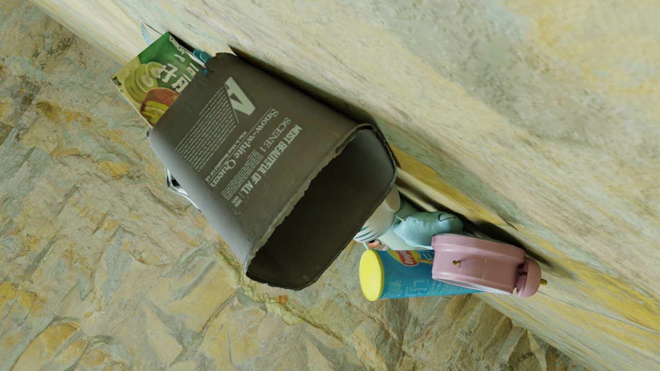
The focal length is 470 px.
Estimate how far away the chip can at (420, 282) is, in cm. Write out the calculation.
Edge pixels: (368, 299), (482, 291)
True span across the line of sight: about 16.7 cm
Span in pixels = sqrt((482 - 368)^2 + (299 - 291)^2) = 114 px
Depth = focal length * true span / span in pixels = 470 * 16.7 / 114 = 68.9 cm
